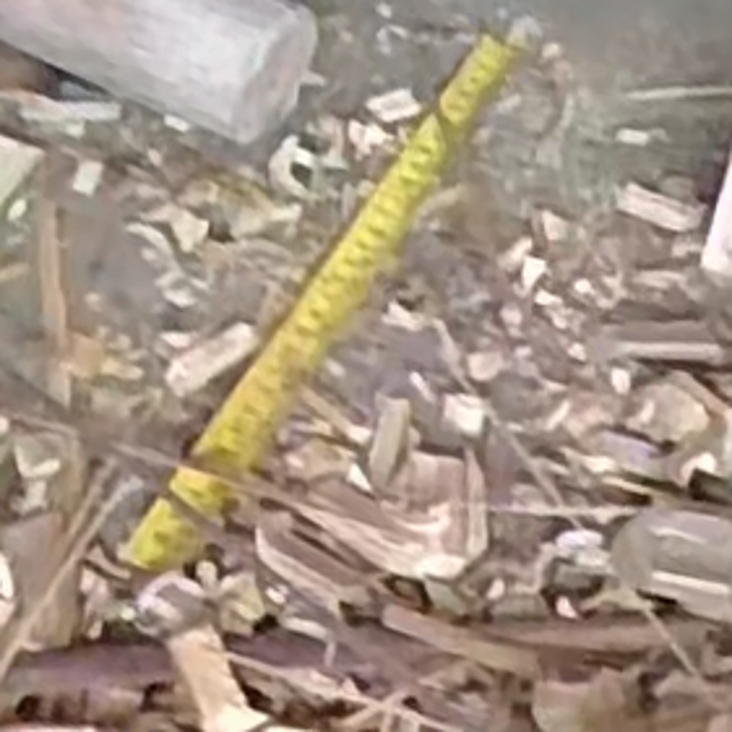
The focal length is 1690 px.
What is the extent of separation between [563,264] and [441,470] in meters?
0.113

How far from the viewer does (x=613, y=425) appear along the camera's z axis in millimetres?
583

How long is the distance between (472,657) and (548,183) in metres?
0.221

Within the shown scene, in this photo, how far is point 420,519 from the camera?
54.8 centimetres

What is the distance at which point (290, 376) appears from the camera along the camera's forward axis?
0.597 meters

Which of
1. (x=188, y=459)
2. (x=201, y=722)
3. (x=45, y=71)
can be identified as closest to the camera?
(x=201, y=722)

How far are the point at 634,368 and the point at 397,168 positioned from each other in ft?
0.438

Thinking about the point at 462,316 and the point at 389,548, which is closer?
the point at 389,548

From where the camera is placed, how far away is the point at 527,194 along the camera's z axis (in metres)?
0.661

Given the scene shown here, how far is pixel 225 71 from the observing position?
0.623 m

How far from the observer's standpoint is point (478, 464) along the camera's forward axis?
0.570 m

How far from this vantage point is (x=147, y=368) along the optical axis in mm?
600

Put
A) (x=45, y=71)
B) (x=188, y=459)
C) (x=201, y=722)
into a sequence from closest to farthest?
(x=201, y=722) < (x=188, y=459) < (x=45, y=71)

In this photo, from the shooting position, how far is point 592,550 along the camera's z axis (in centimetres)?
55.1

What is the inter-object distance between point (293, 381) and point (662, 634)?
161 mm

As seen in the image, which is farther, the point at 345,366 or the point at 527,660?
the point at 345,366

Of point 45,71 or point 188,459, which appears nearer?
point 188,459

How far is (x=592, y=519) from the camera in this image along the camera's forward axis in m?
0.559

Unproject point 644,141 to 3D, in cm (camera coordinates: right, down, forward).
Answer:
(11.4, -9.2, 68.5)

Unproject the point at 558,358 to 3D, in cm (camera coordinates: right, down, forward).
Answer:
(6.9, -0.3, 60.5)

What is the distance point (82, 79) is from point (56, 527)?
0.678ft

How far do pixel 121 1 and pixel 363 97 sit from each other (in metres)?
0.107

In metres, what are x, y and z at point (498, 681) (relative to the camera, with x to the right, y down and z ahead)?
(0.041, 0.097, 0.516)
